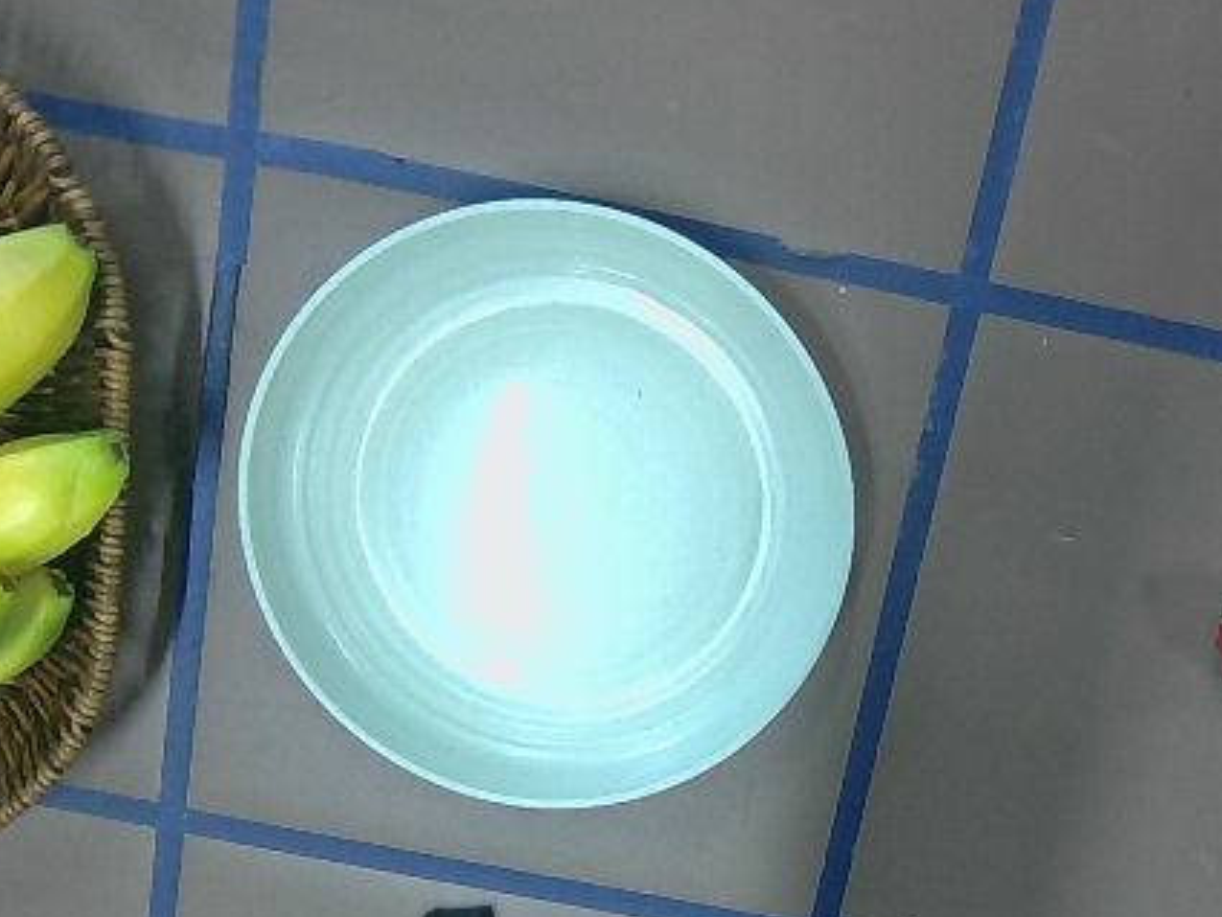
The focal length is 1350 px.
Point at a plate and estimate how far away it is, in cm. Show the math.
Pixel: (547, 469)
Endpoints: (240, 503), (852, 503)
Size in pixels = 852 - 240 = 612 px
True size ~ 19.6 cm
Depth = focal length * true size / size in pixels = 1350 * 19.6 / 612 = 43.2 cm
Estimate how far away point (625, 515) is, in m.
0.448
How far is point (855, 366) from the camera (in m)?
0.444
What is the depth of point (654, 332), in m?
0.434
